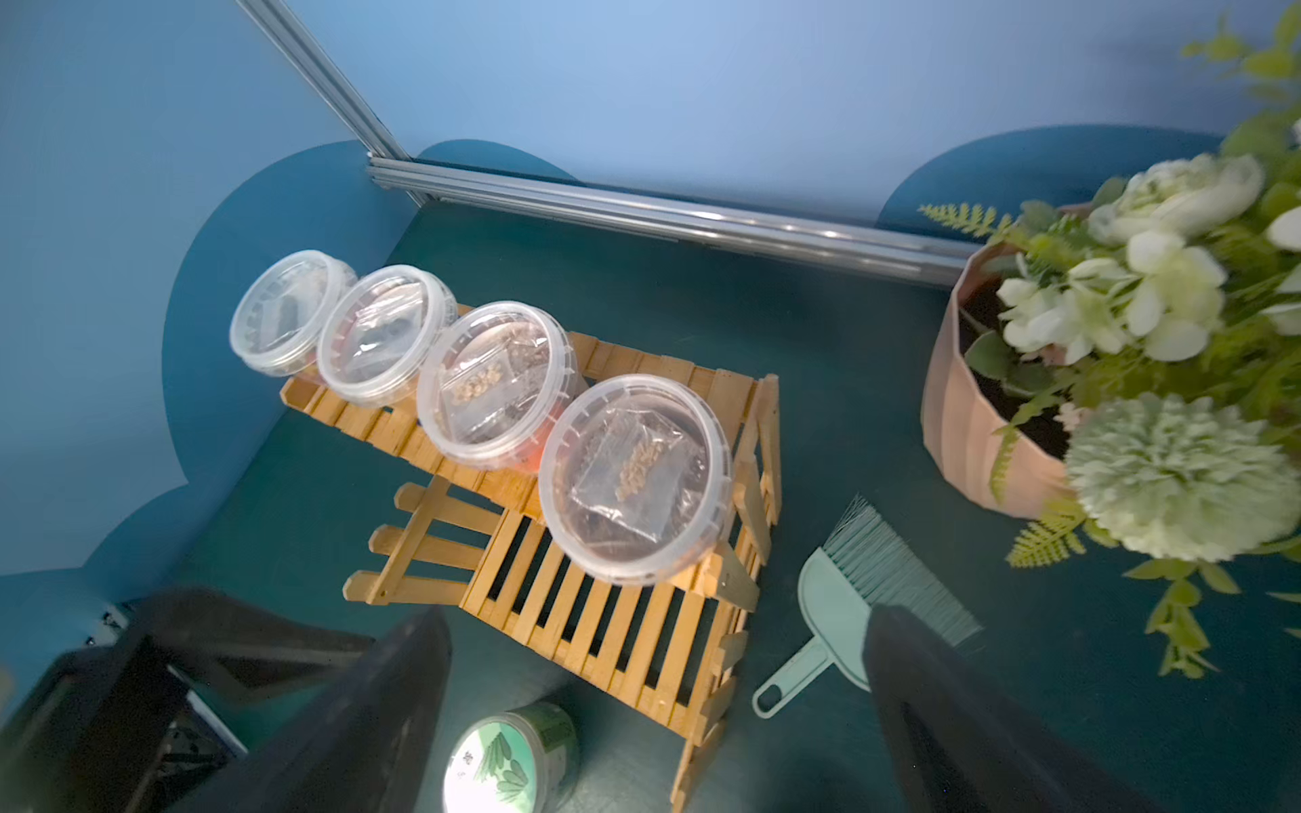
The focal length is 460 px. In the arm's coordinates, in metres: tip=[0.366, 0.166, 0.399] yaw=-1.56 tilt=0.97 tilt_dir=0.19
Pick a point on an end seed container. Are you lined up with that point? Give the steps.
End seed container: at (638, 479)
Where the gripper would land if it went straight down: (756, 643)
Gap right in the picture ≈ -0.017 m
Gap up in the picture ≈ 0.048 m
Picture right, in the arm's axes = (cos(yaw), sin(yaw)) = (cos(-1.56), sin(-1.56)) = (0.011, -1.000)
Picture up, in the arm's axes = (-sin(yaw), cos(yaw)) = (1.000, 0.011)
Move = gap right × picture right + gap up × picture up = -0.017 × (0.011, -1.000) + 0.048 × (1.000, 0.011) = (0.048, 0.018) m
New position = tip + move = (0.366, 0.166) + (0.048, 0.018) = (0.414, 0.184) m
Distance to move = √(0.048² + 0.018²) = 0.051 m
Lined up (within 0.02 m)? 0.051 ≥ 0.02, so no
